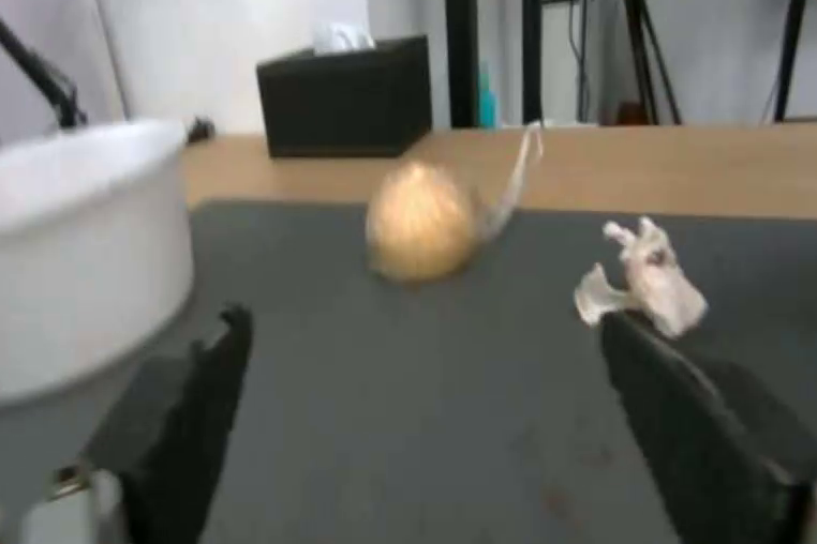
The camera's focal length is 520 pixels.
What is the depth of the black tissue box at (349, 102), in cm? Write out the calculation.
Real size ≈ 22.6 cm
Endpoints: (263, 112), (429, 93)
Size in the image = √((429 − 263)² + (112 − 93)²) = 167 px
Distance from the camera = focal length × real size / size in the image = 520 × 22.6 / 167 = 70.4 cm
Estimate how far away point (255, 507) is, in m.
0.245
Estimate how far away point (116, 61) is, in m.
0.962
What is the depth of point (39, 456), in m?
0.295
